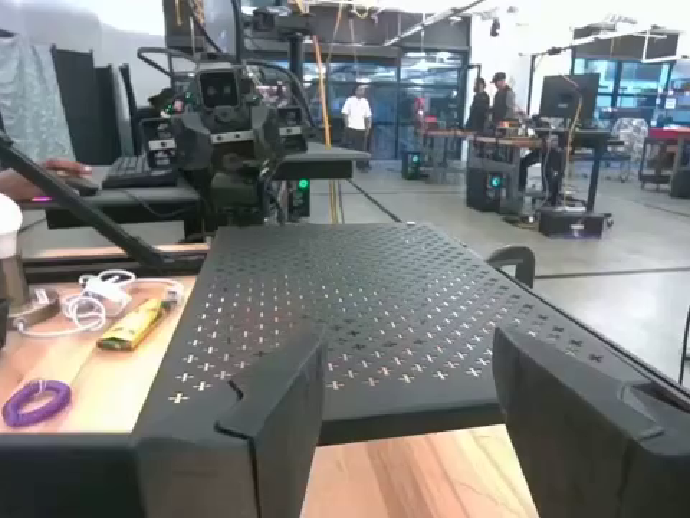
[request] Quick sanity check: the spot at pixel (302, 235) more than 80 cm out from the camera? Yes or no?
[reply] no
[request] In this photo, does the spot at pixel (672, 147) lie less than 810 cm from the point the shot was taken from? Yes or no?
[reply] yes
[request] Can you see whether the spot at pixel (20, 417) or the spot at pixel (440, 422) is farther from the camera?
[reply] the spot at pixel (20, 417)
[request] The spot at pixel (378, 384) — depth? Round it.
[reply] around 20 cm
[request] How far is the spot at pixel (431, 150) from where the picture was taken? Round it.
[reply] around 610 cm
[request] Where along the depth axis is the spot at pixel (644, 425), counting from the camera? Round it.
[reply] around 6 cm
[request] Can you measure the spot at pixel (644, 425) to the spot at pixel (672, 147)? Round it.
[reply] around 703 cm
